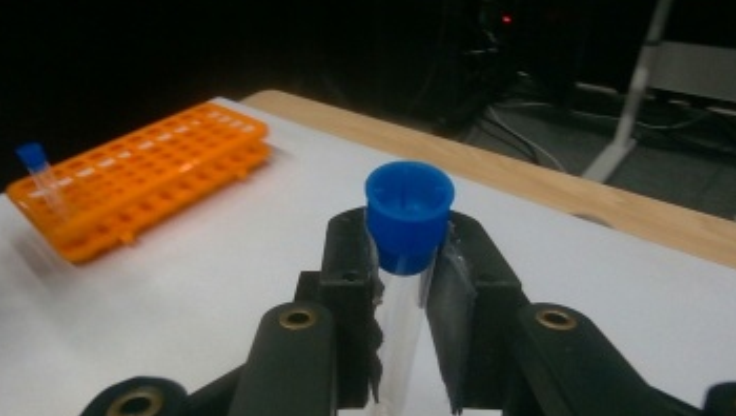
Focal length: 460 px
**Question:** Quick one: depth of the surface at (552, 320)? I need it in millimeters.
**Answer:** Around 71 mm.

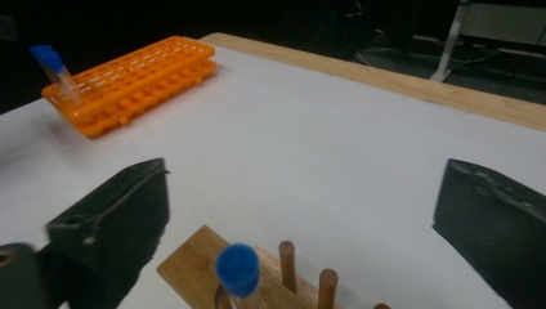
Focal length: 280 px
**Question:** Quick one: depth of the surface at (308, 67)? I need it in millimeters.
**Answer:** Around 524 mm.

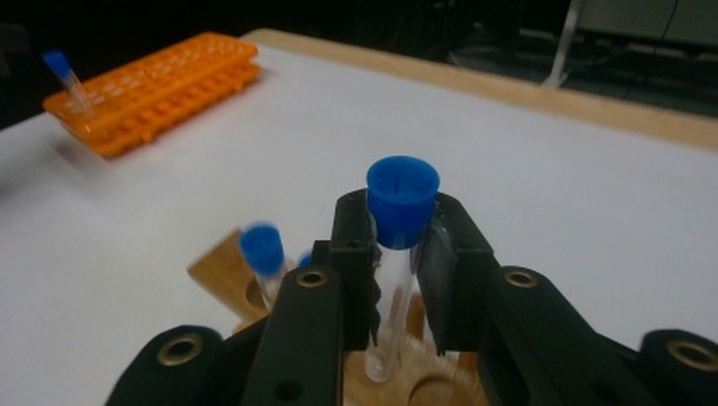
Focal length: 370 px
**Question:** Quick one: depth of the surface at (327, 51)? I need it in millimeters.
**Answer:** Around 624 mm.

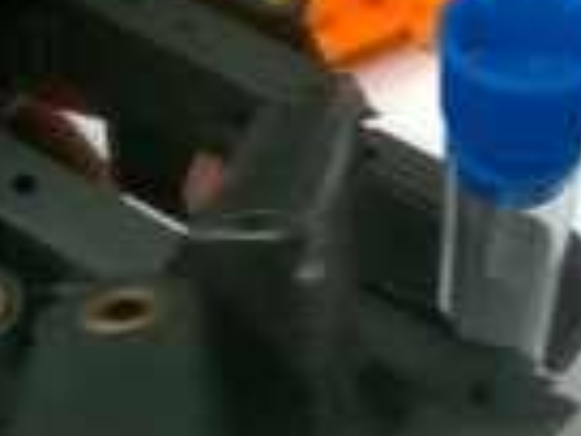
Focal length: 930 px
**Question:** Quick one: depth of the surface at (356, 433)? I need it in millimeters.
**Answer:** Around 123 mm.

